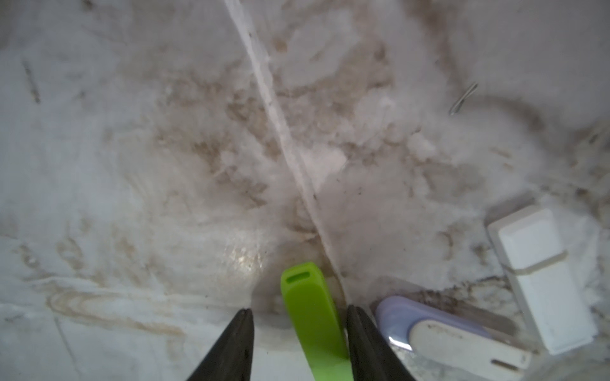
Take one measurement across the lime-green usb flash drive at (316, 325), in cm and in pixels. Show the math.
Physical size ≈ 1.8 cm
Endpoints: (296, 334), (339, 317)
Size in pixels = sqrt((339 - 296)^2 + (334 - 317)^2) = 46 px
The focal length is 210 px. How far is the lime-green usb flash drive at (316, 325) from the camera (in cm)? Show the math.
Depth = focal length * physical size / size in pixels = 210 * 1.8 / 46 = 8.2 cm
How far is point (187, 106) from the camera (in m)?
0.087
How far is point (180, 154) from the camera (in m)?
0.091
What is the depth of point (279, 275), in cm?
9.4
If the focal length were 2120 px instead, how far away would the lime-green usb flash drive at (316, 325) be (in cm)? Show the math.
Depth = focal length * physical size / size in pixels = 2120 * 1.8 / 46 = 83.0 cm
